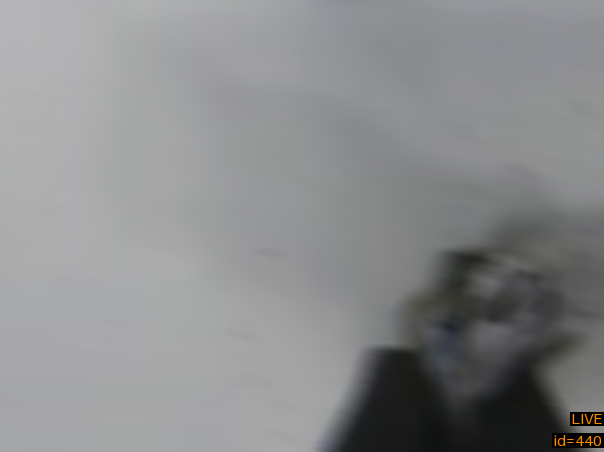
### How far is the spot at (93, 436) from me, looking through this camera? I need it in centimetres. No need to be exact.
13

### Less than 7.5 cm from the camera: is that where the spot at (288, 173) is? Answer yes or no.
No

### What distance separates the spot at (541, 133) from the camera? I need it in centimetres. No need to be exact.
11

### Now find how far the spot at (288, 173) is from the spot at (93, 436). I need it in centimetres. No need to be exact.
4

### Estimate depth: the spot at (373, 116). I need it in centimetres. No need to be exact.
12

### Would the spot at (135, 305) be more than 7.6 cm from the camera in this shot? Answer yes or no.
Yes

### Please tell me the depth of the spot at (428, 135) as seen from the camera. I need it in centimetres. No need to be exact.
12

